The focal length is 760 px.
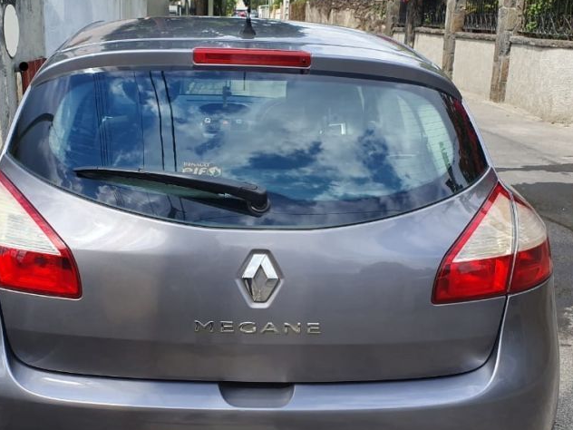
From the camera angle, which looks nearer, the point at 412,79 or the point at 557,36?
the point at 412,79

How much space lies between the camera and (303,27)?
9.75 feet

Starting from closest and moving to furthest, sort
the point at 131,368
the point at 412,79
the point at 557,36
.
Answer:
the point at 131,368
the point at 412,79
the point at 557,36

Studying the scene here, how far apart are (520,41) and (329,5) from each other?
2473cm

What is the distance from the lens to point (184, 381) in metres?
2.03

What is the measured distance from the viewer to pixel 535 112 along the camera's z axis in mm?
13775

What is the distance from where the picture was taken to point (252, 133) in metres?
2.23

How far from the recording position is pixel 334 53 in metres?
2.37

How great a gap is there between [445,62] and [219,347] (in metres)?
18.3

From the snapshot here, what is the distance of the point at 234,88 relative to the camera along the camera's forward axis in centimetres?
225

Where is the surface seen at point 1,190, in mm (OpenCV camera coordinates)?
(-816, -72, 2138)

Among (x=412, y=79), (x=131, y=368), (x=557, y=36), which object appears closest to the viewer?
(x=131, y=368)

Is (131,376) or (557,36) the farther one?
(557,36)

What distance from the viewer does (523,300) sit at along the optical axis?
2235 mm

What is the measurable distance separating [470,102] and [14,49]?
11517 millimetres

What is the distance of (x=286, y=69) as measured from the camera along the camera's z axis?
2.27m

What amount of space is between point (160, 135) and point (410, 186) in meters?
0.74

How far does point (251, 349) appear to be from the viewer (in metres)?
2.02

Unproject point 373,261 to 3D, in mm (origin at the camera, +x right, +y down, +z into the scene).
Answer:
(233, 125, 2053)

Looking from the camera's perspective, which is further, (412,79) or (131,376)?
(412,79)

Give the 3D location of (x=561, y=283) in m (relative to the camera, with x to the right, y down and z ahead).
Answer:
(1.87, 0.47, 5.29)

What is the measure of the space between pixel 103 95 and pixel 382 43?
1.11 metres

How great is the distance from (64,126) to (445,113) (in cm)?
118
